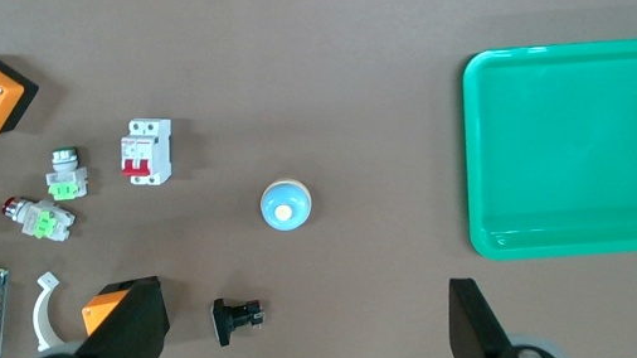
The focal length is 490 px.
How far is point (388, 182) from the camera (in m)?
0.630
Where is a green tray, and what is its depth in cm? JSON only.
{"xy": [602, 141], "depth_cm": 62.1}
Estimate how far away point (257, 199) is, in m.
0.633
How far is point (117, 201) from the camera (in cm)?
63.4
